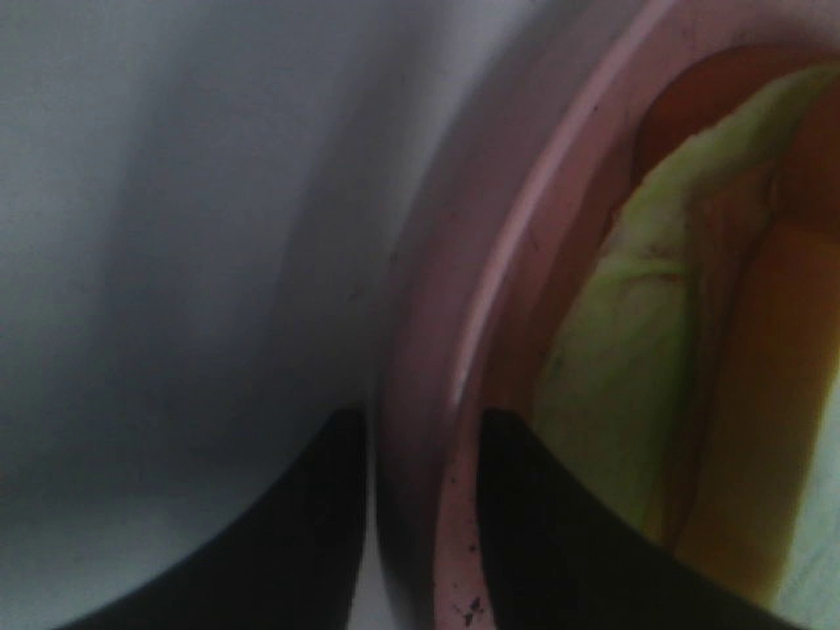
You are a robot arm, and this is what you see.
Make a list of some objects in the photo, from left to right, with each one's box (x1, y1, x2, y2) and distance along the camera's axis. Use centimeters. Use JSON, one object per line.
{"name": "green lettuce leaf", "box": [534, 64, 840, 528], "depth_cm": 12.8}
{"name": "orange food piece", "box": [634, 45, 837, 178], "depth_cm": 11.6}
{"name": "orange food piece", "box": [675, 219, 840, 604], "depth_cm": 11.6}
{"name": "orange food piece", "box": [777, 81, 840, 243], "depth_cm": 11.2}

